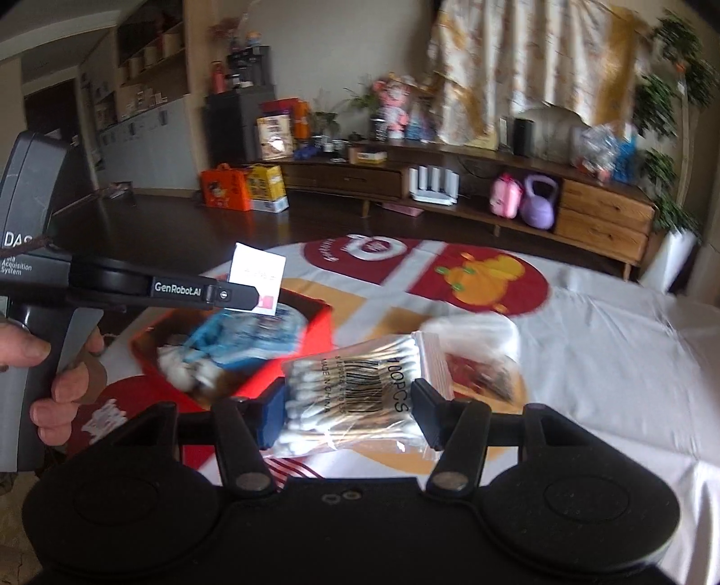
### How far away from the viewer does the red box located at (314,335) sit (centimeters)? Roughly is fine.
35 cm

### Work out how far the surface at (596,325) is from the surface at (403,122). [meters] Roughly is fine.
1.80 m

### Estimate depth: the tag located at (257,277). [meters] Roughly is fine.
0.24 m

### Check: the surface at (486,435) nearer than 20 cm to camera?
yep

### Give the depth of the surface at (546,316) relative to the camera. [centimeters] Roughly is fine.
43 cm

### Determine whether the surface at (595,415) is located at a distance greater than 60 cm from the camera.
nope

